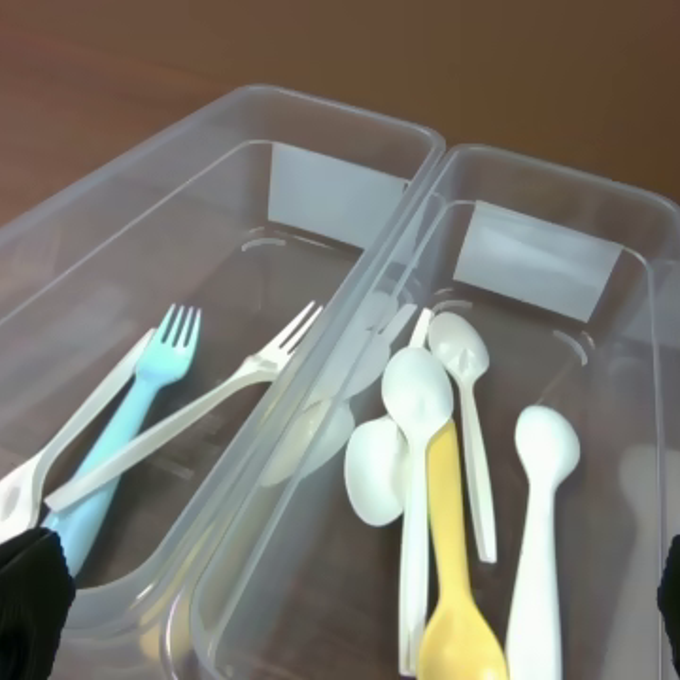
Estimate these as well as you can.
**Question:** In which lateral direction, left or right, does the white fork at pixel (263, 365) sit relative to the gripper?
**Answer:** Left.

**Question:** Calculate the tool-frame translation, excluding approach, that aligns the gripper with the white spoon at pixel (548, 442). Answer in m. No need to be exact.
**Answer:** 0.09 meters to the right, then 0.10 meters down.

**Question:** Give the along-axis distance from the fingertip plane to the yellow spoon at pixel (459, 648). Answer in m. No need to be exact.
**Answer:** 0.08 meters.

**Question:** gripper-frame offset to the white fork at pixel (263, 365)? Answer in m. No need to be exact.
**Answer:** 0.05 meters to the left, then 0.08 meters down, then 0.21 meters forward.

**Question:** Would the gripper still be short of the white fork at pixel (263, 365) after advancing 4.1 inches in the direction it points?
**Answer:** Yes.

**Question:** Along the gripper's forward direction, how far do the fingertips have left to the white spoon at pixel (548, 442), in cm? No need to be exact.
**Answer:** 18 centimeters.

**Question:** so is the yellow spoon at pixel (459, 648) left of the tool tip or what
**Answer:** No.

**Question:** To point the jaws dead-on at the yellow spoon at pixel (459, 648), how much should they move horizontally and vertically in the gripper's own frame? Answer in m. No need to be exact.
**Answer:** 0.03 meters to the right, then 0.12 meters down.

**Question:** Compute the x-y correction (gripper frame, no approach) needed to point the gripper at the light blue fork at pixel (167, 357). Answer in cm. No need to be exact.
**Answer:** 10 centimeters to the left, then 7 centimeters down.

